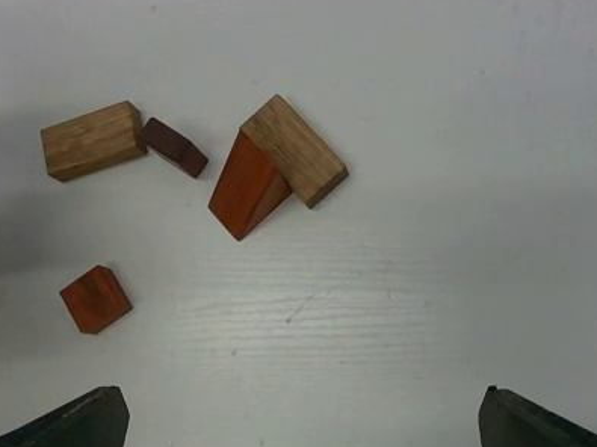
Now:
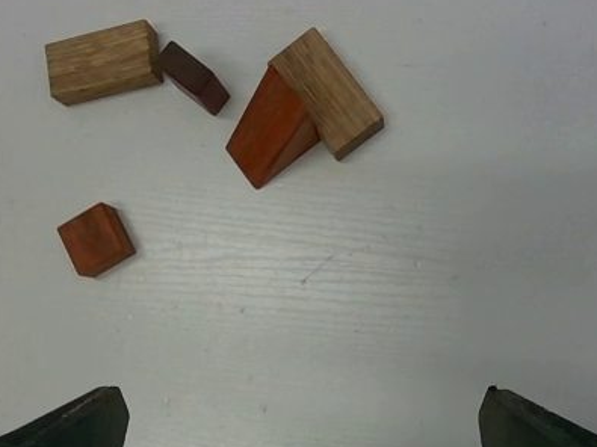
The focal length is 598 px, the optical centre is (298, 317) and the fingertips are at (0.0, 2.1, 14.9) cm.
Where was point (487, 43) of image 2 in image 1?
[433, 93]
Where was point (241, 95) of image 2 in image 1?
[217, 159]
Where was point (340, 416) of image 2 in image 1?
[334, 443]
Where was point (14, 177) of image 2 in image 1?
[18, 250]
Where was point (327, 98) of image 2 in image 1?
[294, 155]
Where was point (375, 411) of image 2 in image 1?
[367, 435]
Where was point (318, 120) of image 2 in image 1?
[288, 174]
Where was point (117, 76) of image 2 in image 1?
[106, 151]
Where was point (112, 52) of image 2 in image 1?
[100, 130]
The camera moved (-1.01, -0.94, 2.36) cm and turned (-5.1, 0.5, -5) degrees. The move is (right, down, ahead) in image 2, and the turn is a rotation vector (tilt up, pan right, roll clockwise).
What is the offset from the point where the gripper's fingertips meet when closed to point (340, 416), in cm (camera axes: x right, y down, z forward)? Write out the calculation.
Same point in image 1: (334, 443)
Lens distortion: small
Without the rotation = (334, 443) rotated by (5.1, -0.5, 5) degrees = (320, 391)
Shift in y = 391 - 416 = -25 px
Pixels from centre = 391 - 317 = 74 px
Depth = (focal length × move down - pixels from centre × move ahead) / shift = (598 × (-0.94) - 74 × 2.36) / (-25) = (-562.12 - 174.64) / (-25) = -736.76 / (-25) = 29.5 cm
Right of the camera = (x - centre x) × depth / focal length = (340 - 298) × 29.5 / 598 = 2.1 cm
Down from the camera = (y - centre y) × depth / focal length = (416 - 317) × 29.5 / 598 = 4.9 cm
From the fingertips = (right, down, depth) - fingertips = (2.1, 4.9, 29.5) - (0.0, 2.1, 14.9) = (2.1, 2.8, 14.6) cm
Would closing now pinch that exact spot? no
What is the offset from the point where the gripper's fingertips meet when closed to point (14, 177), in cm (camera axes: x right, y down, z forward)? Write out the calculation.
Same point in image 1: (18, 250)
Lens distortion: small
Without the rotation = (18, 250) rotated by (5.1, -0.5, 5) degrees = (16, 170)
Shift in y = 170 - 177 = -7 px, too small to triangulate
Depth by eye ≈ 33.1 cm
Right of the camera ≈ -15.9 cm
Down from the camera ≈ -7.9 cm
From the fingertips = (right, down, depth) - fingertips = (-15.9, -7.9, 33.1) - (0.0, 2.1, 14.9) = (-15.9, -10.0, 18.2) cm
Would closing now pinch that exact spot? no
